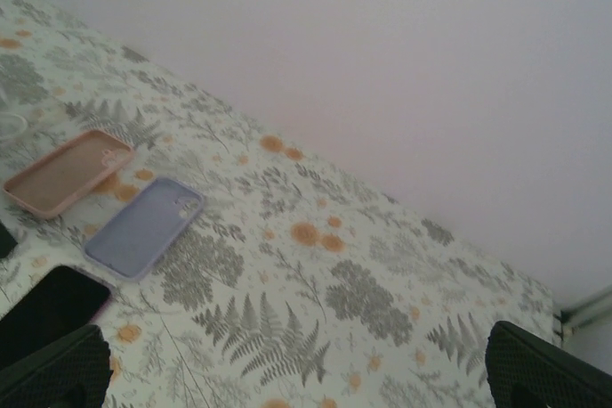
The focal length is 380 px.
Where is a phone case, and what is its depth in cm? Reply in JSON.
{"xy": [62, 176], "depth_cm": 48.0}
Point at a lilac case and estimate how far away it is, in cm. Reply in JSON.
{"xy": [140, 231], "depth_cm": 46.5}
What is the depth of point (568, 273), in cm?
56.2
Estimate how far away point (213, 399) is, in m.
0.372
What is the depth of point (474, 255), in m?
0.596
